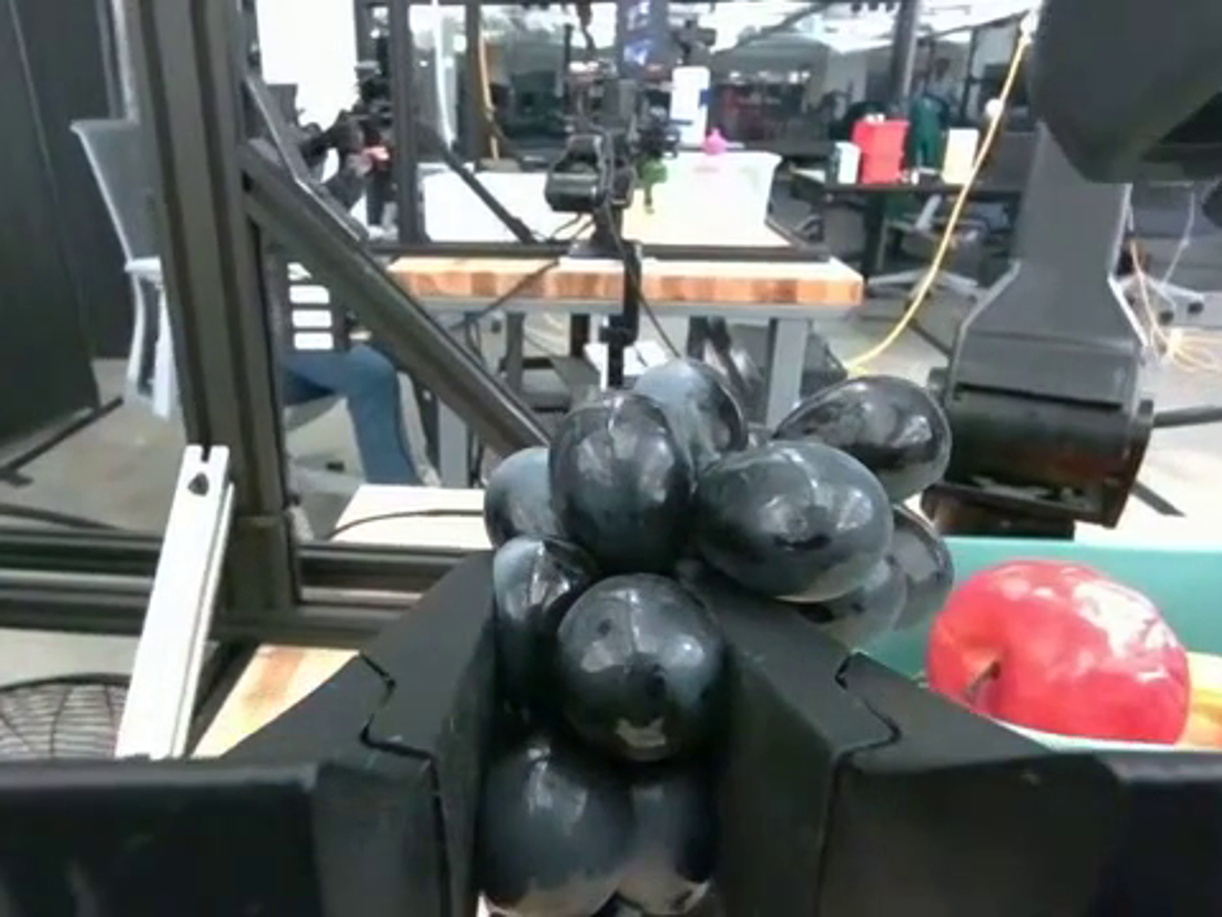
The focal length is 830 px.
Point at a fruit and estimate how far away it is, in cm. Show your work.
Pixel: (790, 523)
Edge pixels: (693, 522), (889, 522)
Span in the image = 889 − 693 = 196 px
True span ≈ 2.1 cm
Distance = focal length × true span / span in the image = 830 × 2.1 / 196 = 8.9 cm
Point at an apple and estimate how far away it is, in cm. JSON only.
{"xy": [1057, 650], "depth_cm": 27.7}
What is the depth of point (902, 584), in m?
0.102
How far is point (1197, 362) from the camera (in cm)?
346.5
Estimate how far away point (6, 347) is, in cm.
269.7
